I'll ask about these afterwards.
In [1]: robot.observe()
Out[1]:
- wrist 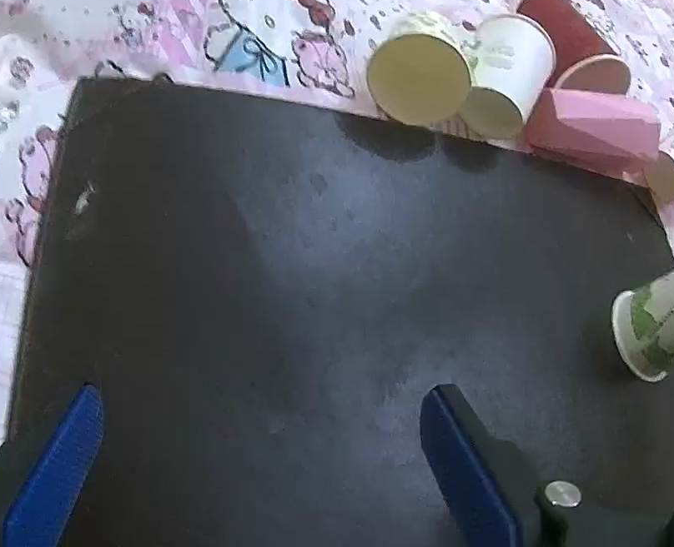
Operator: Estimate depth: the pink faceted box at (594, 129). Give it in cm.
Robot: Approx. 37.0 cm
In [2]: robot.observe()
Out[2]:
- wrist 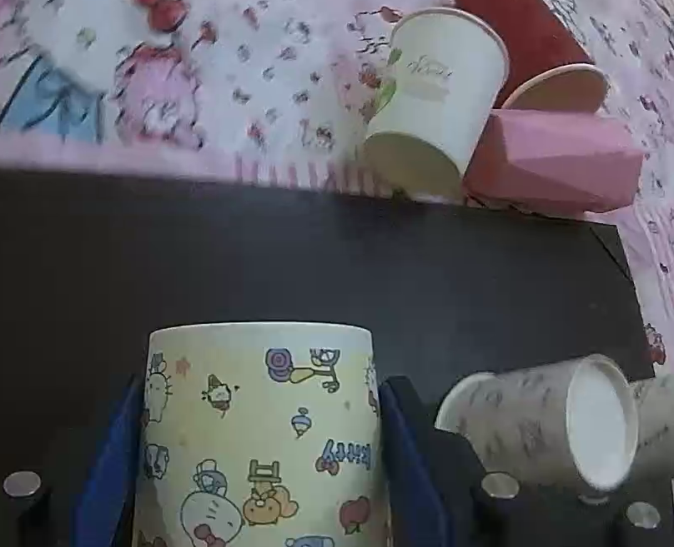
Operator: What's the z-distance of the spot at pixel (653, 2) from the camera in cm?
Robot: Approx. 65.9 cm
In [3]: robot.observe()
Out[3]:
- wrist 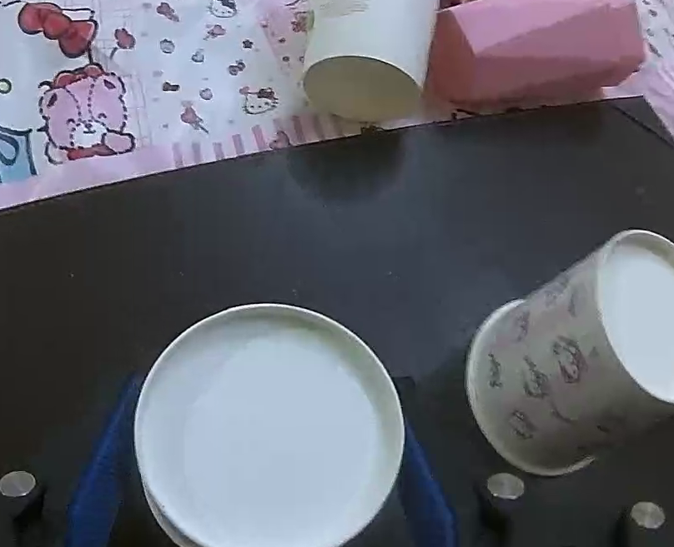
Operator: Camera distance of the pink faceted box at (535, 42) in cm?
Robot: Approx. 22.4 cm
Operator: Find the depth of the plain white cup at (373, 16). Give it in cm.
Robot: Approx. 19.2 cm
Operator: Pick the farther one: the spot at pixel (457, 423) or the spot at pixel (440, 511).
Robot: The spot at pixel (457, 423)
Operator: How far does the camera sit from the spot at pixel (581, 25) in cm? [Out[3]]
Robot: Approx. 22.5 cm
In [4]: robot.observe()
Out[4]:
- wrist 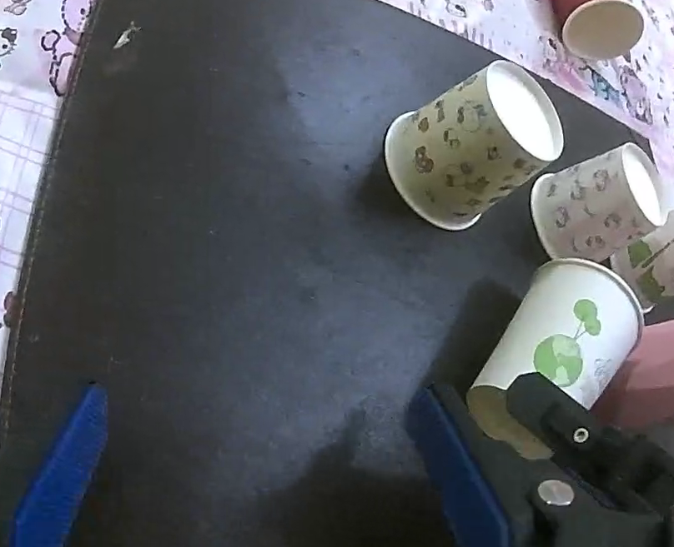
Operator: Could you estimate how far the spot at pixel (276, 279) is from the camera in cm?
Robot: Approx. 21.8 cm
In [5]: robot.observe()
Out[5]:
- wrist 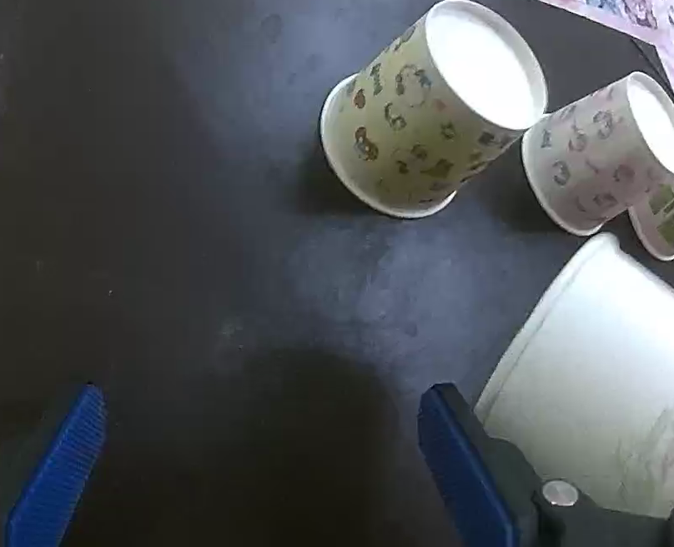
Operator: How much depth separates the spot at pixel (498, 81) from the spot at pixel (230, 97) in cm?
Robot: Approx. 3.8 cm
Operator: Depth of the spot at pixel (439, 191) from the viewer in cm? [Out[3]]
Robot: Approx. 22.2 cm
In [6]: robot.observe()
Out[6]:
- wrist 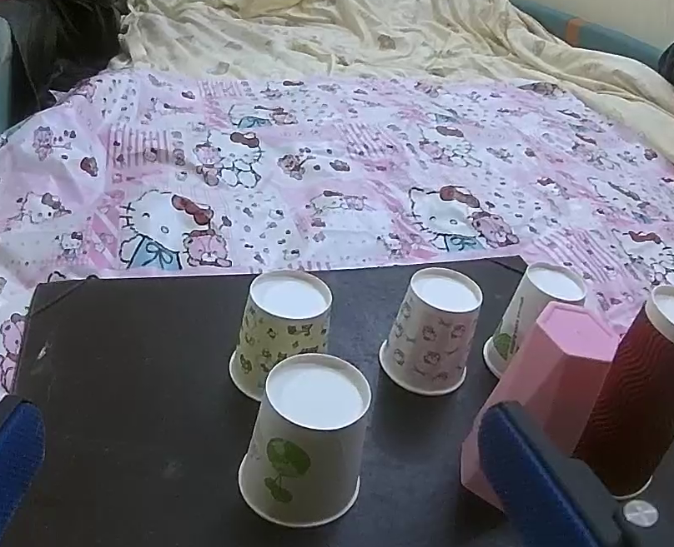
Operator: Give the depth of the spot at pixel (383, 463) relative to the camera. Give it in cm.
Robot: Approx. 31.5 cm
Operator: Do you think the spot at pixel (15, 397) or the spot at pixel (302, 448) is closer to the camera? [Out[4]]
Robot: The spot at pixel (15, 397)
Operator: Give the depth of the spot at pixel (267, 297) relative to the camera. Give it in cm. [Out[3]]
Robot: Approx. 18.5 cm
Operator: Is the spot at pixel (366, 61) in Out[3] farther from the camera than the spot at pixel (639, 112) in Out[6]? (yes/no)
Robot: No
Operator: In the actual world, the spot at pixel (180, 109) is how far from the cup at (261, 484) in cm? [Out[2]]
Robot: Approx. 19.3 cm
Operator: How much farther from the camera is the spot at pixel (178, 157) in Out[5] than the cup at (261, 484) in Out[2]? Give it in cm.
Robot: 9.9 cm
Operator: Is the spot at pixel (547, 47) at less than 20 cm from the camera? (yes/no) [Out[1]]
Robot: No
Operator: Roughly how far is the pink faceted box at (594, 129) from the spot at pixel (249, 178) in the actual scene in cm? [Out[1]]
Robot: Approx. 28.5 cm
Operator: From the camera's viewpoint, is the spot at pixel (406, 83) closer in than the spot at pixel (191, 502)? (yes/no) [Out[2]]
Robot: No
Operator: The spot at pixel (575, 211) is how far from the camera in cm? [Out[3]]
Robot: Approx. 23.2 cm
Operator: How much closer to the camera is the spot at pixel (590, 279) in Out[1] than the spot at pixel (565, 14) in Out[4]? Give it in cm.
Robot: 5.3 cm
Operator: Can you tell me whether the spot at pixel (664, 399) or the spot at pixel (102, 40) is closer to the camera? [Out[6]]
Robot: The spot at pixel (664, 399)
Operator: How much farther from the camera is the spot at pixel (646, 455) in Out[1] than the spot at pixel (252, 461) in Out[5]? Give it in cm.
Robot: 12.3 cm
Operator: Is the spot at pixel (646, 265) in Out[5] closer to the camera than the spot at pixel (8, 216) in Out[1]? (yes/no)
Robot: No
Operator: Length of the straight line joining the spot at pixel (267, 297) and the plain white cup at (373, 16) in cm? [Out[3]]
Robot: Approx. 12.1 cm
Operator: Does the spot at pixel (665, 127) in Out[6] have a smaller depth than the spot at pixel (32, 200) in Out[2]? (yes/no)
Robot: No
